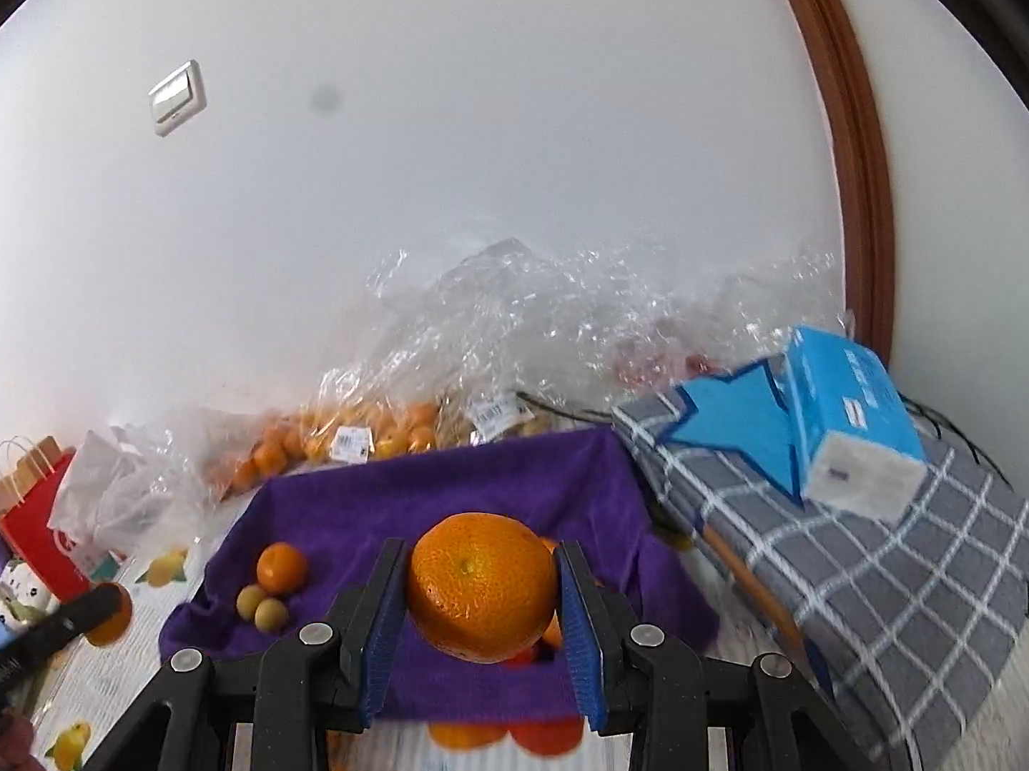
Question: Suppose the image is a map with north at the top. Is the orange seen at 483,576 north of the blue tissue pack?
Answer: No

Question: A tray lid slides in from the camera's right side. Which is hidden first: the blue tissue pack or the orange seen at 483,576?
Answer: The blue tissue pack

Question: Starting at the camera, which would the arm touch after the longer straight move, the blue tissue pack or the orange seen at 483,576?
Answer: The blue tissue pack

Question: After applying np.flipud to the image, which would appear higher, the orange seen at 483,576 or the blue tissue pack?
Answer: The orange

Question: Comparing closeness to the camera, which of these claims is accurate: the orange seen at 483,576 is nearer or the blue tissue pack is nearer?
Answer: The orange is nearer

Question: Which way would you flick the blue tissue pack, left or right from the camera's view, to widen its gap to the orange seen at 483,576?
Answer: Right

